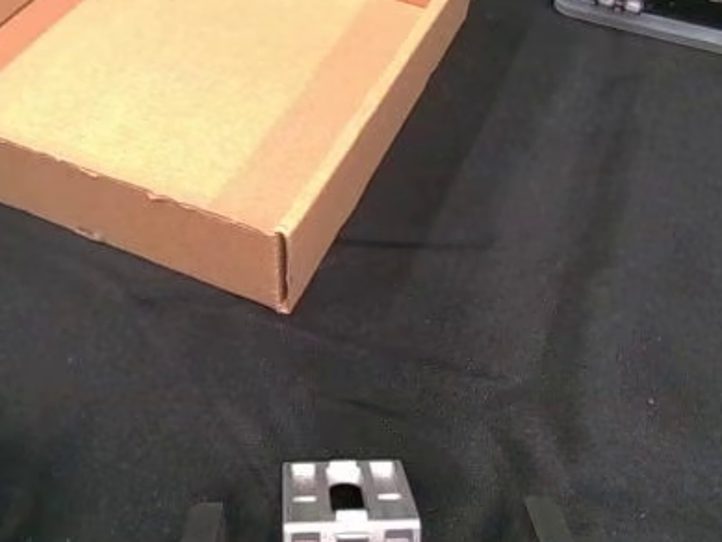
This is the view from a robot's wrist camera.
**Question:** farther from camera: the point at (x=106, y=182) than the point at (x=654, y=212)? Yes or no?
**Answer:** no

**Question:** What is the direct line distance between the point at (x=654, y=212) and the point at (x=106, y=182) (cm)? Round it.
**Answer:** 21 centimetres

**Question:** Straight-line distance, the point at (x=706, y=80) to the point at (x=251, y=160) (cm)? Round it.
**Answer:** 22 centimetres

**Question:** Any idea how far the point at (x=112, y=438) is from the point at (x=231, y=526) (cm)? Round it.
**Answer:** 5 centimetres

